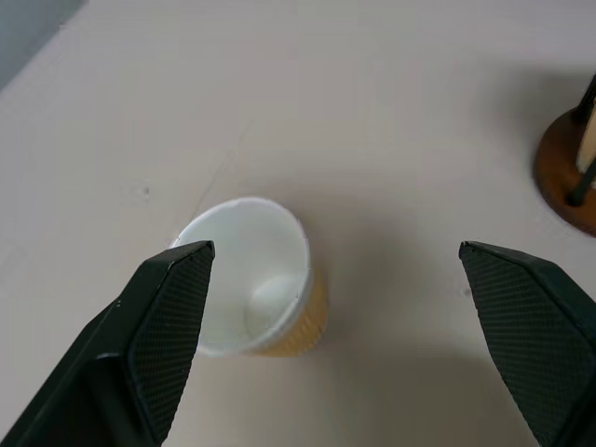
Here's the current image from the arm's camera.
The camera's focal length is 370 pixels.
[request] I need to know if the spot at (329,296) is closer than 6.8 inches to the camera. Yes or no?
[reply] No
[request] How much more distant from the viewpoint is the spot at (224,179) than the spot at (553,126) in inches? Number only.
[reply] 3.0
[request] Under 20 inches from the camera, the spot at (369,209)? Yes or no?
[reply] Yes
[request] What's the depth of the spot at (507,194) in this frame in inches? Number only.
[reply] 9.4
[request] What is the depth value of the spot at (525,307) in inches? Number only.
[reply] 2.9
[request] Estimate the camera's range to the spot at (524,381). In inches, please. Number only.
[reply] 3.0
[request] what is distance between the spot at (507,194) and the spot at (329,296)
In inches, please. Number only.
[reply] 5.3
